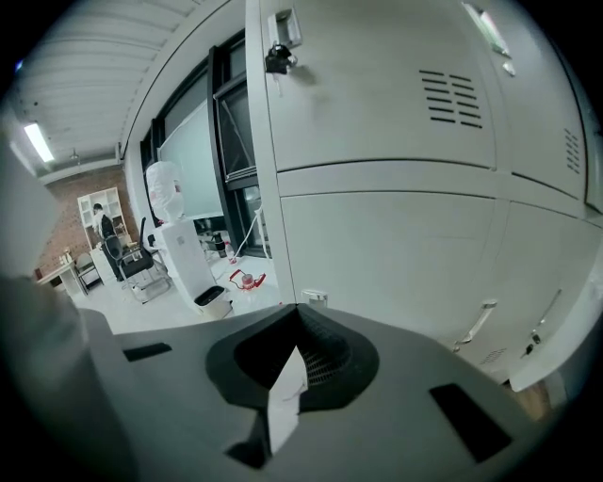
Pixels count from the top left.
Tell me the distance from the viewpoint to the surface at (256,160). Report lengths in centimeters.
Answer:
17.2 cm
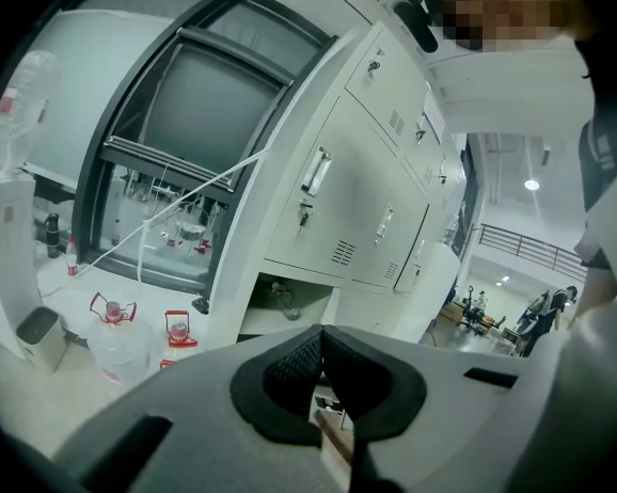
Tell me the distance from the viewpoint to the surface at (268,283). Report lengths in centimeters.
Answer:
76.7 cm
